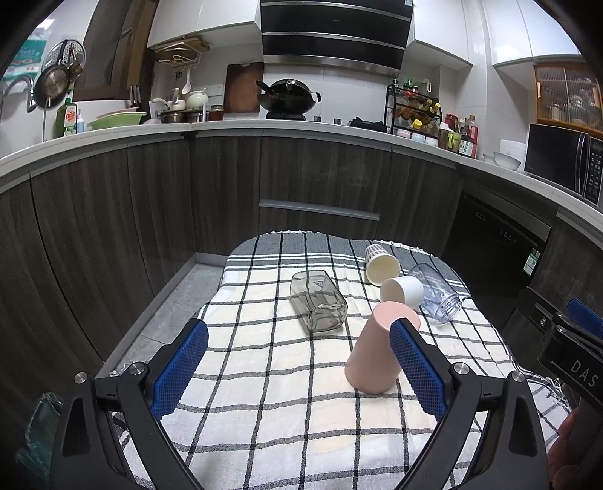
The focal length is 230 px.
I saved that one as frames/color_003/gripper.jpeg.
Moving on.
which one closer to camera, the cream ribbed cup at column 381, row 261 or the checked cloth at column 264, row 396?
checked cloth

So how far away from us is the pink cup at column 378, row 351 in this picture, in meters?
0.226

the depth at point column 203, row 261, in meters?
1.324

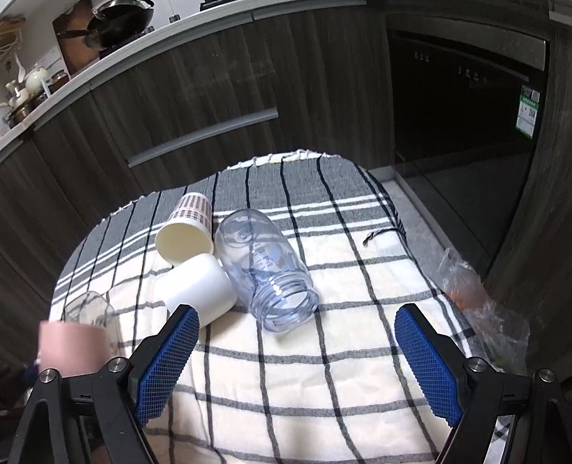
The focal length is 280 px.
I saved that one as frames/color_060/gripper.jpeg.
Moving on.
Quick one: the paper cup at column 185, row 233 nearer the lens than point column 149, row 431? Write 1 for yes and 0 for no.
0

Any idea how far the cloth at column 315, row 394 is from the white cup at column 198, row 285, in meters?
0.143

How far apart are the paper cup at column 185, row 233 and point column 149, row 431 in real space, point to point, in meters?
0.227

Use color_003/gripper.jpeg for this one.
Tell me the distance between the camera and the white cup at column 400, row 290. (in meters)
0.362

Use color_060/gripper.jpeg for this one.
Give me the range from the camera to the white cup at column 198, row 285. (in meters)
0.246

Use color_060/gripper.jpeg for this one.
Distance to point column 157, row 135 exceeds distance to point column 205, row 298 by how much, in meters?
0.618

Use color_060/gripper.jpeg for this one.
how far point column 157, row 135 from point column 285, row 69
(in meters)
0.495

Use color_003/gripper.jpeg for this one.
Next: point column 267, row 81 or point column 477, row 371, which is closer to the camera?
point column 477, row 371

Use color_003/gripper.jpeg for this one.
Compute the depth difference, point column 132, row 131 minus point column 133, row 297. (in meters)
-0.188

